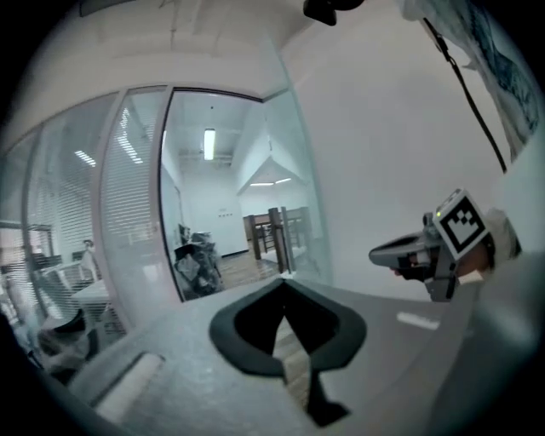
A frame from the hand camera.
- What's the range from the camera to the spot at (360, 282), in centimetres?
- 71.6 centimetres
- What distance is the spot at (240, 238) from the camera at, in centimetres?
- 423.4 centimetres
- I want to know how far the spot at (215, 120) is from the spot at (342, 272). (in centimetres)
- 350.9 centimetres
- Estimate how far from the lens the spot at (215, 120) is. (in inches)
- 91.3 inches
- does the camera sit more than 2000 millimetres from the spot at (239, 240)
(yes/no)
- Yes
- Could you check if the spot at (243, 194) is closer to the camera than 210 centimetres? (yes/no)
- No
